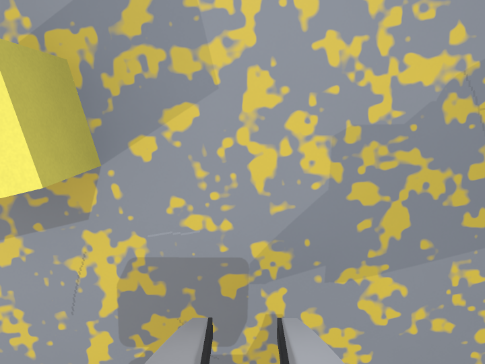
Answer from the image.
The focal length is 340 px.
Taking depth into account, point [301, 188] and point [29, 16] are 101 mm apart.
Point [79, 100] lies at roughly 108 mm from the camera.
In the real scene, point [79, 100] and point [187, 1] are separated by 46 mm, point to point.
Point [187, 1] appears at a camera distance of 103 mm.
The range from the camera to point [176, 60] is 107 mm.
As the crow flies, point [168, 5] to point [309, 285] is 104 mm.
